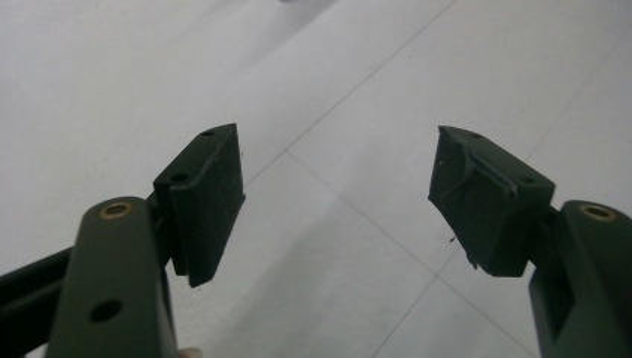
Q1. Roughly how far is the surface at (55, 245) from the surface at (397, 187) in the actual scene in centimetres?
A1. 16.6

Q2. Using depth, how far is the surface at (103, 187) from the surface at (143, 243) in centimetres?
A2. 12.7

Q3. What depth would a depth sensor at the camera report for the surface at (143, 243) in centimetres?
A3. 6.6

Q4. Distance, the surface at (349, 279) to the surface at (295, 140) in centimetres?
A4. 7.6

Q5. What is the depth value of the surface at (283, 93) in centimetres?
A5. 18.7

